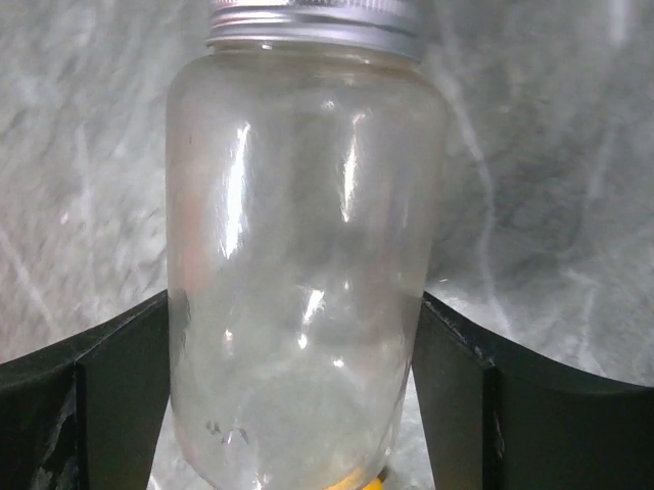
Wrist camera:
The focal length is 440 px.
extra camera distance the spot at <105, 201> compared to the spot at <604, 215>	57 mm
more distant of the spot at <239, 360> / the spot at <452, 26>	the spot at <452, 26>
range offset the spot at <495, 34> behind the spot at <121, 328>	27 mm
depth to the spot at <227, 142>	97 mm
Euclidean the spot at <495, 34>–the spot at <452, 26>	13 mm
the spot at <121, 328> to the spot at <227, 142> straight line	50 mm
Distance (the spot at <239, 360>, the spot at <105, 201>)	124 mm
